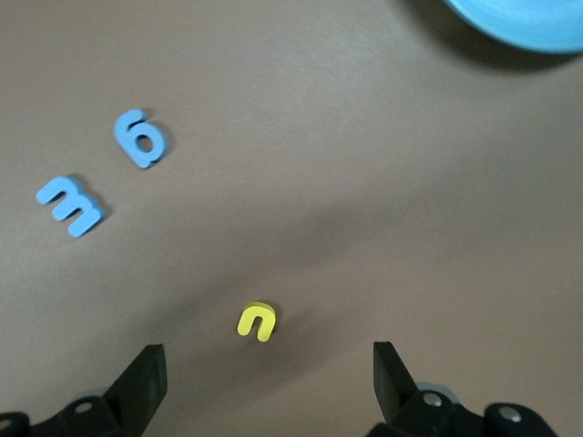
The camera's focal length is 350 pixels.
| the small blue letter located at (67, 186) offset from the gripper tips along pointing direction | 6.4 cm. |
| the yellow n-shaped letter located at (256, 309) fingertip range | 7.6 cm. |
| fingertip-to-blue plate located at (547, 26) displacement | Right by 16.4 cm, up by 16.9 cm and forward by 6.4 cm. |
| the small blue letter located at (67, 186) offset left or right of the fingertips | Left by 12.9 cm. |
| Gripper-view vertical move to the small blue letter located at (67, 186) | Up. |
